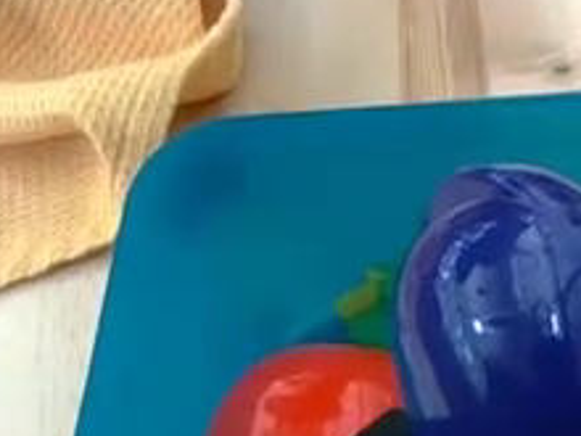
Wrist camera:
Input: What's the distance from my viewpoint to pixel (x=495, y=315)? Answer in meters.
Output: 0.077
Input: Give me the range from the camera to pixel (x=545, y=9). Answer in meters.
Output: 0.277
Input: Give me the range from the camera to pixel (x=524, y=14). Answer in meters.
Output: 0.277
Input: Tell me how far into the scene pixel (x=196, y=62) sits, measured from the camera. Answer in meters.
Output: 0.259
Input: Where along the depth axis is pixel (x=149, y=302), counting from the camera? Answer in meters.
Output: 0.172
